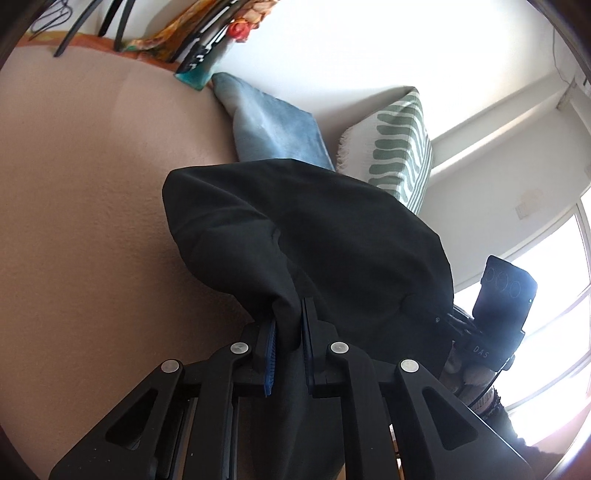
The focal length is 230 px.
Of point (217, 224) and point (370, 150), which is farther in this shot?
point (370, 150)

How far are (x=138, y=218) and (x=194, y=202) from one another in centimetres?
6.0

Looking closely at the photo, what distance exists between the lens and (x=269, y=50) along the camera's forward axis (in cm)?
32.4

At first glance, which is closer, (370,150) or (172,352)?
(172,352)

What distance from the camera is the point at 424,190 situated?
893 millimetres

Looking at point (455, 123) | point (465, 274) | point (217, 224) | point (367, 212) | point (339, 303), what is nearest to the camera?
point (217, 224)

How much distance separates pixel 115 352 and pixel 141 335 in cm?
2.2

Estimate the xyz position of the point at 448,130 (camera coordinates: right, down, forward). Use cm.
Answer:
(76.4, -56.1, 80.3)

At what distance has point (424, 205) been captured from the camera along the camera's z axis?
1.121m

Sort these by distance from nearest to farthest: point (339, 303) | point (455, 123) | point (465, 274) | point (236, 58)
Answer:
1. point (339, 303)
2. point (236, 58)
3. point (455, 123)
4. point (465, 274)

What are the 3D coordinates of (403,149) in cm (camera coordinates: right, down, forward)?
(32.6, -27.9, 56.1)

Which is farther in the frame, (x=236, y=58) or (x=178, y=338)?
(x=236, y=58)

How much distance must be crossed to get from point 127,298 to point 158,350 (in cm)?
3.7

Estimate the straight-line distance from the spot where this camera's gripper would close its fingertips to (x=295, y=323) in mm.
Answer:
32

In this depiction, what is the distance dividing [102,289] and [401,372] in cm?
15.5

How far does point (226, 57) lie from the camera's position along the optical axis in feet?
1.004

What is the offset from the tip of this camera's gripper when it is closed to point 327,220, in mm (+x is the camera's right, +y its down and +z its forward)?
(25, -51, 23)

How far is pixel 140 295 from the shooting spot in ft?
0.385

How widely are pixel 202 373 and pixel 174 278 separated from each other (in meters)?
0.096

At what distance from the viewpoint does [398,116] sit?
547mm

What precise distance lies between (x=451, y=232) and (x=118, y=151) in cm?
136.2

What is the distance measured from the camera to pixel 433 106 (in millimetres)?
624

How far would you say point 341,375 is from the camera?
0.067 m

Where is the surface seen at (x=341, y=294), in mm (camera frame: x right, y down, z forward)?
(34, 33, 149)

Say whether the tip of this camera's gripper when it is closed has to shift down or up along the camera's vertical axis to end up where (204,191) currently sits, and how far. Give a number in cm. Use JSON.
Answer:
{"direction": "up", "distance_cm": 6.5}

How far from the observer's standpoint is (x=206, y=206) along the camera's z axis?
0.387ft

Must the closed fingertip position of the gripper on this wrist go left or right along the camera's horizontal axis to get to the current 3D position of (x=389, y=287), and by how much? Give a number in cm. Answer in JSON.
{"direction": "right", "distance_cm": 7.4}
